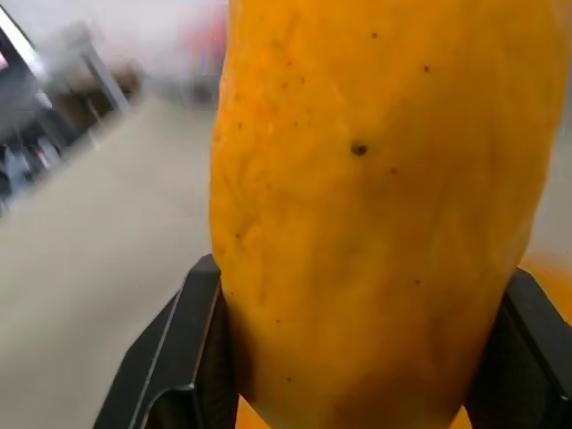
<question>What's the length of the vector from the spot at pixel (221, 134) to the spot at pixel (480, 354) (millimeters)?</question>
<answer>51 millimeters</answer>
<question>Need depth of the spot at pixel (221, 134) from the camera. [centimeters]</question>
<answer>6.5 centimeters</answer>
